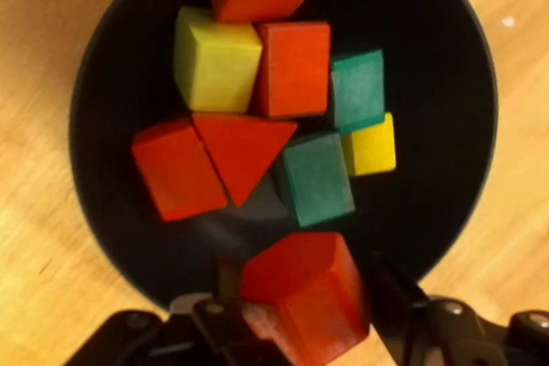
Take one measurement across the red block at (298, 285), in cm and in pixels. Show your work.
True size ≈ 4.3 cm
Edges: (274, 244), (340, 355)
Size in pixels = √((340 - 274)² + (355 - 244)²) = 129 px
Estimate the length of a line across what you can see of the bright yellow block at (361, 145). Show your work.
True size ≈ 2.4 cm
Edges: (344, 148), (394, 141)
Size in pixels = √((394 - 344)² + (148 - 141)²) = 50 px
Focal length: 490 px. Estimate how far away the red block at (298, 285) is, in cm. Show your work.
Distance from the camera = focal length · true size / size in pixels = 490 · 4.3 / 129 = 16.3 cm
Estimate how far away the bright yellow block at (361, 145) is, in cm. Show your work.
Distance from the camera = focal length · true size / size in pixels = 490 · 2.4 / 50 = 23.5 cm
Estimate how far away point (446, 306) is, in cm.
12.6
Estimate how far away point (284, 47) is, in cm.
20.0
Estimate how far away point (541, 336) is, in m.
0.112
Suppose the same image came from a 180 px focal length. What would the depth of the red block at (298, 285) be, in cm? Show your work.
Distance from the camera = focal length · true size / size in pixels = 180 · 4.3 / 129 = 6.0 cm
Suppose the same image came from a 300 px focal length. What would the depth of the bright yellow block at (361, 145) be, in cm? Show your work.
Distance from the camera = focal length · true size / size in pixels = 300 · 2.4 / 50 = 14.4 cm
